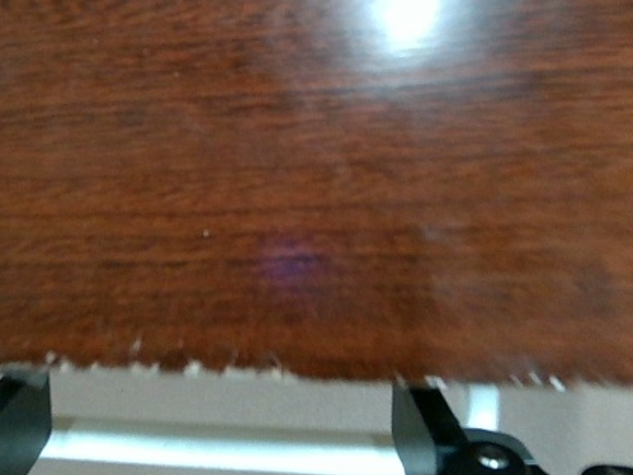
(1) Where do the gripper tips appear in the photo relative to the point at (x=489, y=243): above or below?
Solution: below
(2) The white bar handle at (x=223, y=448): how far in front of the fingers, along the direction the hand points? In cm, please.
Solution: 1.2
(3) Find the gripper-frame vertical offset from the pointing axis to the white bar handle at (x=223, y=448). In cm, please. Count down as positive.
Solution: 2.5
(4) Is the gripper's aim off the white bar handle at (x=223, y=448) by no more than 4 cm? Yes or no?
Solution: yes
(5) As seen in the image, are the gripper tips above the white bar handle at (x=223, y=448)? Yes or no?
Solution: yes
